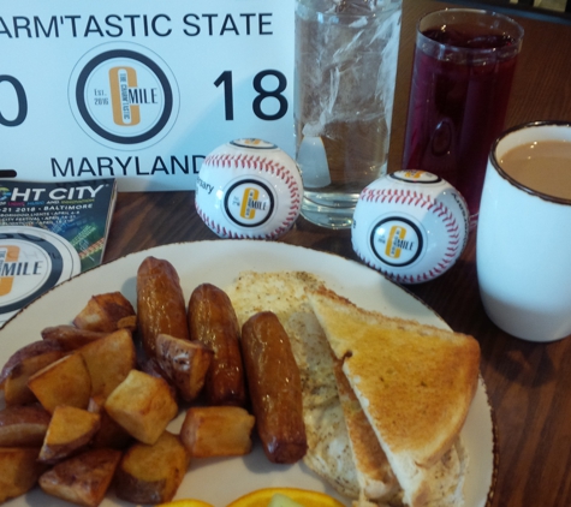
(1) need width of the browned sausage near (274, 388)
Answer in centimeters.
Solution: 2.9
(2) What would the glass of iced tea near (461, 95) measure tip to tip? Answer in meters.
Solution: 0.147
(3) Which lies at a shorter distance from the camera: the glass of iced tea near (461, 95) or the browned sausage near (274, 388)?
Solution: browned sausage
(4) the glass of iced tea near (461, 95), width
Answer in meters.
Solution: 0.065
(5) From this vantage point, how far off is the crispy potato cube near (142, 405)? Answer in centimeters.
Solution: 47.8
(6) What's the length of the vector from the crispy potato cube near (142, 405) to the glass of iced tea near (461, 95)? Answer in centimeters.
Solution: 29.0
